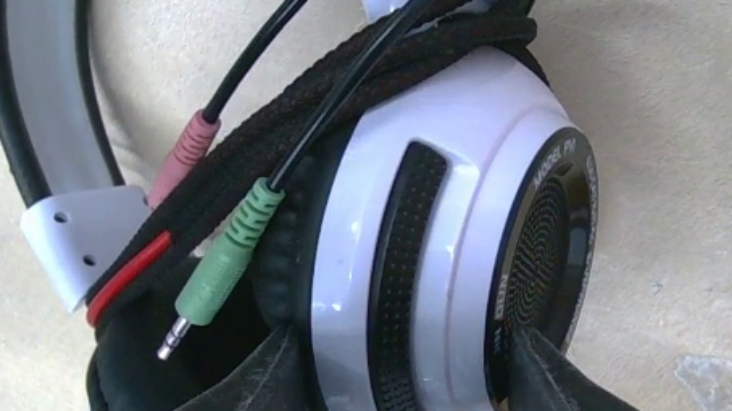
> Along the approach vector, what's the offset from the TCP to the headphones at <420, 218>?
0.006 m.
> Lateral offset, tool tip to the round padded earcup at <139, 387>?
A) right by 0.062 m B) left by 0.062 m
B)
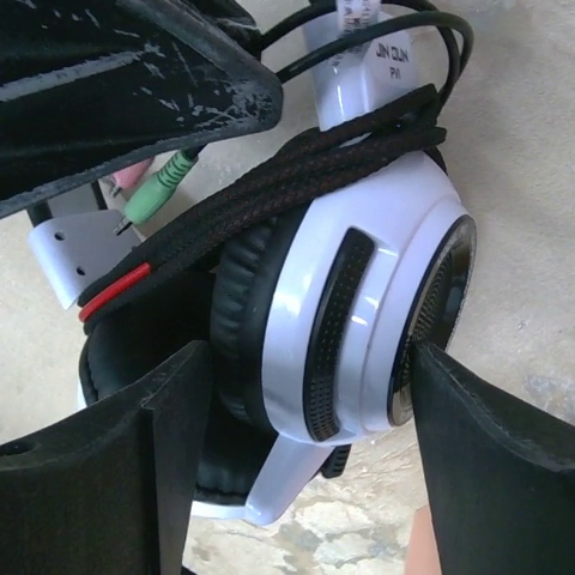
> Along the approach vector, what's the offset from the TCP to the round padded earcup at <254, 252>?
0.009 m.
> Lateral offset, tool tip to the round padded earcup at <254, 252>?
Left by 0.014 m.
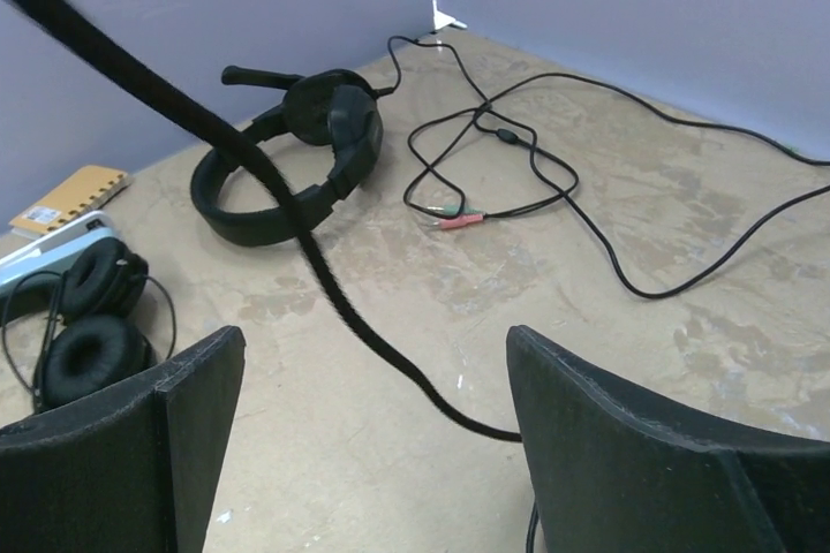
> Along the approach vector, what's the offset from the TCP to the headphones at <340, 115>?
A) 0.776 m B) 0.280 m C) 0.466 m
B)
> Lateral offset, tool tip to the round padded earcup at <99, 351>?
A) left by 0.178 m B) right by 0.178 m
A)
